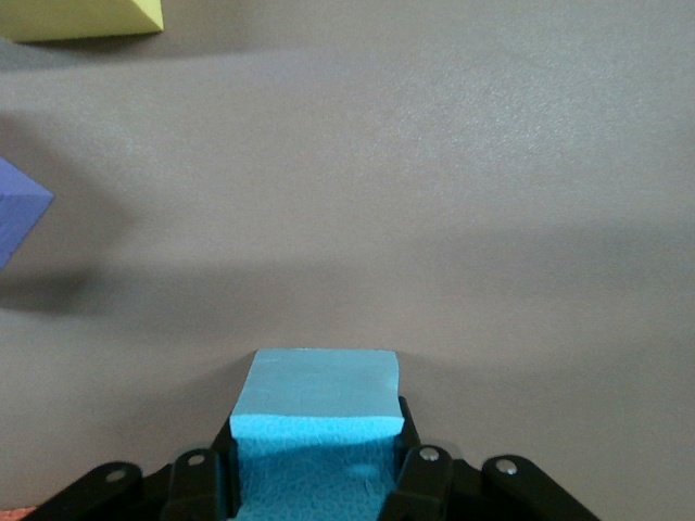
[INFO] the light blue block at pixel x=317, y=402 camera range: 13 cm.
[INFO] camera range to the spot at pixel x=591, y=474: 20 cm.
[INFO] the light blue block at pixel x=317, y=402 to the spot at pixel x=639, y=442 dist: 16 cm.
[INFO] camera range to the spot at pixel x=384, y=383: 15 cm.
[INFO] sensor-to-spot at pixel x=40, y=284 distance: 18 cm.
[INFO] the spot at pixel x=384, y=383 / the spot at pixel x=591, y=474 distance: 13 cm.
